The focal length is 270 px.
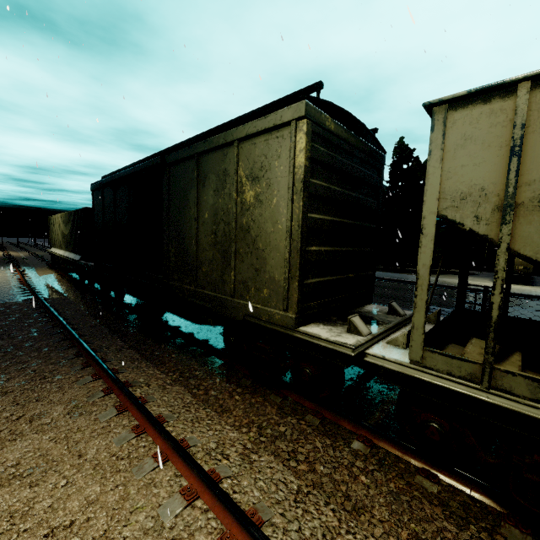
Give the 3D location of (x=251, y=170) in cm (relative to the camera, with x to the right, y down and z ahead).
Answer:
(-32, -175, 473)

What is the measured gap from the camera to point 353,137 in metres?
4.93

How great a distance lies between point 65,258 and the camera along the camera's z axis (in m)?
16.1

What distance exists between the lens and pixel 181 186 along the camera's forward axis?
639 cm

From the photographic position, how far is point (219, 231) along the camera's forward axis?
5457mm

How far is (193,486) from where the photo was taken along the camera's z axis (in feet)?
9.92

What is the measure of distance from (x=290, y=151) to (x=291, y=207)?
0.84 metres

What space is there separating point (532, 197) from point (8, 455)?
21.2ft

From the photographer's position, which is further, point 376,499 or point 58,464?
point 58,464

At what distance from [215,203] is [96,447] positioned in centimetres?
435

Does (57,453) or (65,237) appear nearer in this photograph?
(57,453)

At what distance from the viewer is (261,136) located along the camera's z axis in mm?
4543

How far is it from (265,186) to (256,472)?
4.09 meters

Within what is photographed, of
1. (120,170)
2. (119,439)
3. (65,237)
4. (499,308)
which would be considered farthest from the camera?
(65,237)

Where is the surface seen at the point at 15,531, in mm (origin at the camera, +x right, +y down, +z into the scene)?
(-2400, 2471, 2547)

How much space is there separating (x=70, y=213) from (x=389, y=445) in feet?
60.7

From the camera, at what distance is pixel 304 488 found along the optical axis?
320 centimetres

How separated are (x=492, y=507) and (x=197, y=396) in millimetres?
4301

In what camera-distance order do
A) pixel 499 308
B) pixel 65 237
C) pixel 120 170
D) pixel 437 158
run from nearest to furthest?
pixel 499 308, pixel 437 158, pixel 120 170, pixel 65 237

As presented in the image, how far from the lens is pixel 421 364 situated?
3064mm

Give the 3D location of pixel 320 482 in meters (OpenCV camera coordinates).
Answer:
(0.61, 2.59, 3.29)

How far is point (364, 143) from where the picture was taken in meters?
5.28

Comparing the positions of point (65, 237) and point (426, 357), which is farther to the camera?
point (65, 237)
